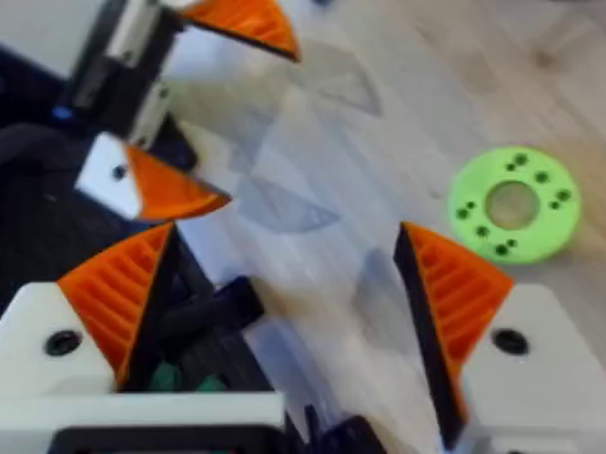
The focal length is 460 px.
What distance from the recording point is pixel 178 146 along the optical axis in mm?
492

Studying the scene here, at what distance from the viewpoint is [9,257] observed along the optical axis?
218.2 centimetres

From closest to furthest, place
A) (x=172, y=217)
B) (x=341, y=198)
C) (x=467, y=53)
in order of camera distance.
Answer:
(x=172, y=217), (x=467, y=53), (x=341, y=198)

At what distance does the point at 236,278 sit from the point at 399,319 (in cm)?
16.9

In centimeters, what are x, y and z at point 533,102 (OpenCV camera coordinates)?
(17.7, -9.6, 36.4)

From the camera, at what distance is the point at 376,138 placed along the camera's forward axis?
41.4cm

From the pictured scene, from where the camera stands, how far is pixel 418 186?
400mm

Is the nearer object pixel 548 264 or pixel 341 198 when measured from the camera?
pixel 548 264

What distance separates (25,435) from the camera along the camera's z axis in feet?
0.37

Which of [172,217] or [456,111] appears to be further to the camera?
[456,111]

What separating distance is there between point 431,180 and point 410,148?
0.110 ft

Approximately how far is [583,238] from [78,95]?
0.37m

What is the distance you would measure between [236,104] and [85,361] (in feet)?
1.23

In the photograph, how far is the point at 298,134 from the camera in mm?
445

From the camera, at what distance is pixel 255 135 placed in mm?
465

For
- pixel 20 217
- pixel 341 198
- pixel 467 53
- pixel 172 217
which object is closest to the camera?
pixel 172 217

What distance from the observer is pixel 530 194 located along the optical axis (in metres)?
0.36

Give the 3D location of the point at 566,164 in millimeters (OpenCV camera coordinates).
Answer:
(197, -47, 356)

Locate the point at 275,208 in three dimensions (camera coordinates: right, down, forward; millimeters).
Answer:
(-27, -18, 458)

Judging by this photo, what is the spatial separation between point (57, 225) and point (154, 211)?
204.8cm

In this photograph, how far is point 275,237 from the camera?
45.8cm

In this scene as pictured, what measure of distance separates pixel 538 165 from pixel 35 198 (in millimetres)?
2256

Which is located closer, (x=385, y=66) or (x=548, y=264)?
(x=548, y=264)
